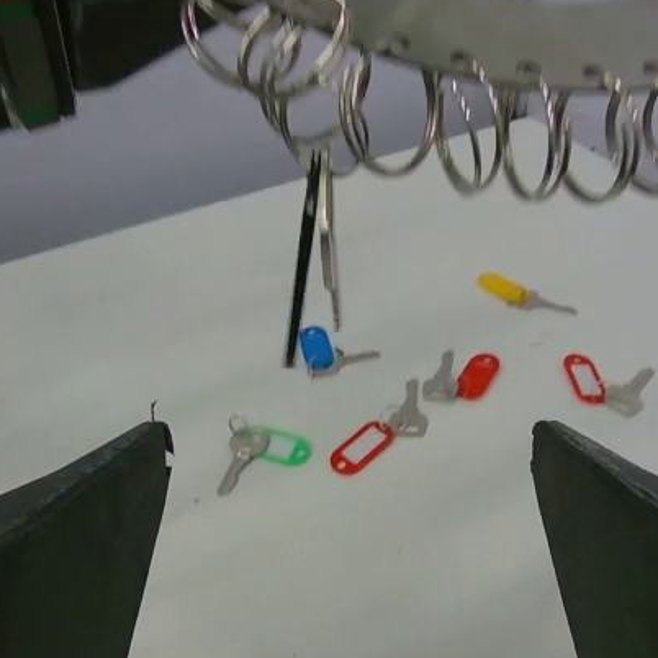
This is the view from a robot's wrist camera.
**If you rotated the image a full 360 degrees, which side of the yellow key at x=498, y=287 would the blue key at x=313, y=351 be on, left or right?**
Left.

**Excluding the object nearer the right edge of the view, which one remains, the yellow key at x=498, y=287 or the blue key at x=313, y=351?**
The blue key.

